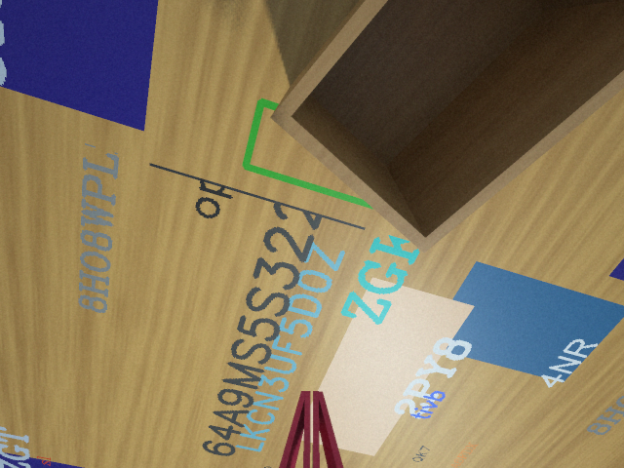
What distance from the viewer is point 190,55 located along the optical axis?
167 millimetres

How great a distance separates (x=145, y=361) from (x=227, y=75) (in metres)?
0.200

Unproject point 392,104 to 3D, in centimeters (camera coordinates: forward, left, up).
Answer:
(17.3, -3.8, 6.1)

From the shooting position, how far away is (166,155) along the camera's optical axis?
0.189 metres

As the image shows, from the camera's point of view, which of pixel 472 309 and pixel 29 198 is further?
pixel 472 309

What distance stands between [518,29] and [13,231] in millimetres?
280

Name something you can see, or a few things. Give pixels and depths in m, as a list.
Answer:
- bin [450, 98]: 0.171 m

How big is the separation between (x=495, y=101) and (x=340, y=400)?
22.5 centimetres

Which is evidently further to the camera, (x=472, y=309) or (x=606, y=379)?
(x=606, y=379)

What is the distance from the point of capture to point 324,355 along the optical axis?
25.2 centimetres

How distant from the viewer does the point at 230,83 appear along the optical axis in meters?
0.172

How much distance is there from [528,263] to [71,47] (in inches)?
10.33

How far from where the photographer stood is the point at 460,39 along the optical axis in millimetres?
160

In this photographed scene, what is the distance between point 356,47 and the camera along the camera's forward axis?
0.162m

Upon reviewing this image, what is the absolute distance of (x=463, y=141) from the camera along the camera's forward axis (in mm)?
138

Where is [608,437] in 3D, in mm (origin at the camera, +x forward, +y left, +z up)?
(288, -233, -160)

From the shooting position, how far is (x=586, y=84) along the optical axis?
0.338 ft

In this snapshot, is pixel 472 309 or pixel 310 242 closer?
pixel 310 242
